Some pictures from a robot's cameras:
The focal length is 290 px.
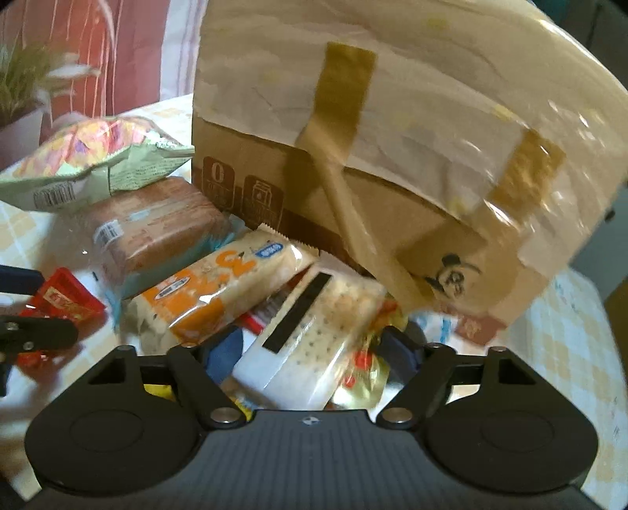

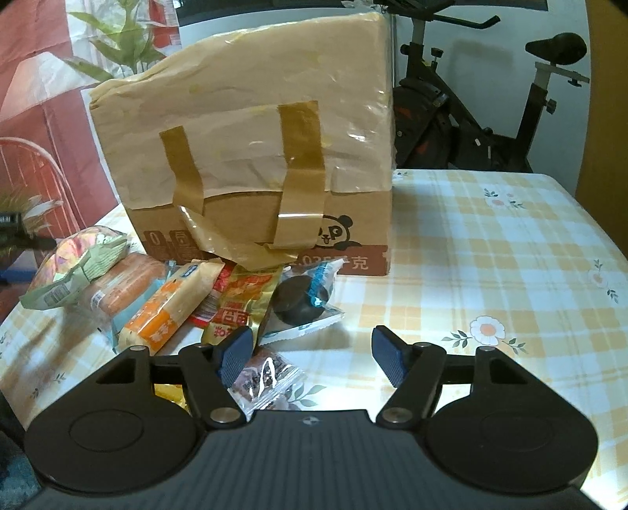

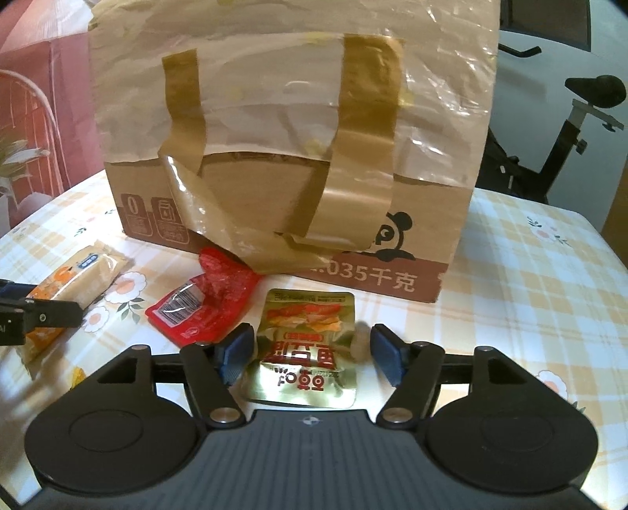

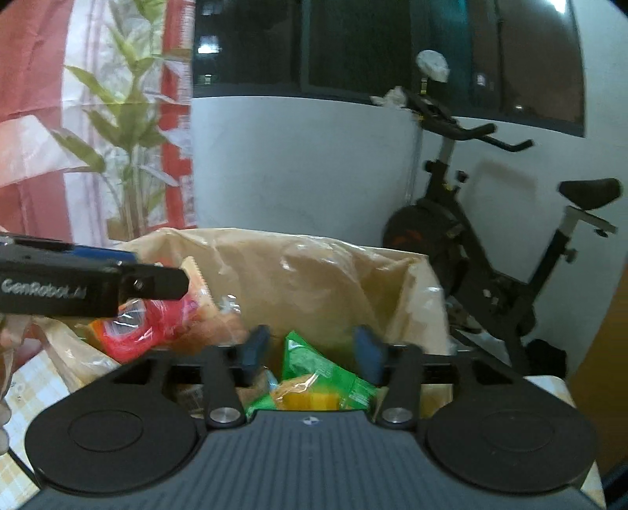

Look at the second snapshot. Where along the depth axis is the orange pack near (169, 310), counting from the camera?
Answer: 8.9 inches.
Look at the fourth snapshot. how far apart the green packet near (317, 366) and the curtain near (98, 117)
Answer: 24.8 inches.
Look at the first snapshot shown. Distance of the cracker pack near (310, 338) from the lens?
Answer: 5.6 inches.
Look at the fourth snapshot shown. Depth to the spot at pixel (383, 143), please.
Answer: 53.3 inches.
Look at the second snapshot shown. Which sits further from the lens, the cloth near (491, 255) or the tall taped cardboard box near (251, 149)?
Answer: The cloth.
